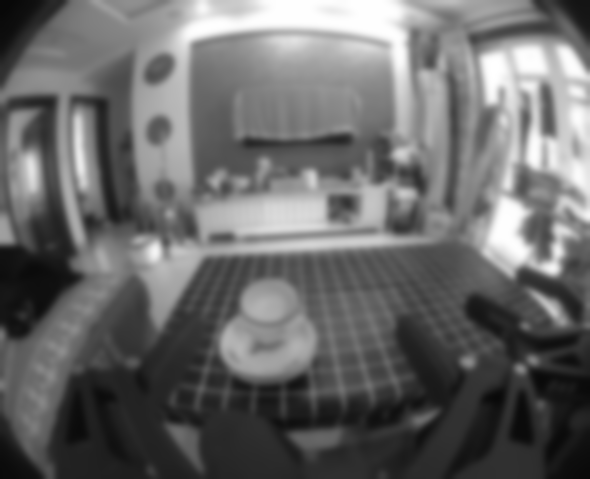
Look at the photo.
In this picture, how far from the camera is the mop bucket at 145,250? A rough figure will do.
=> 1.5 m.
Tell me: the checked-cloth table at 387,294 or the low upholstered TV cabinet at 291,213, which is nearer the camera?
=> The checked-cloth table.
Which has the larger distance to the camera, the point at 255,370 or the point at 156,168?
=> The point at 156,168.
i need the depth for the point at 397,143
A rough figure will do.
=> 1.8 m.
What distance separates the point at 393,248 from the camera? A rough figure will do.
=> 0.8 m.
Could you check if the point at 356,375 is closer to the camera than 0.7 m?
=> Yes.
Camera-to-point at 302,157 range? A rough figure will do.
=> 2.0 m.
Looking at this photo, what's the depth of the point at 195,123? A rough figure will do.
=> 1.8 m.
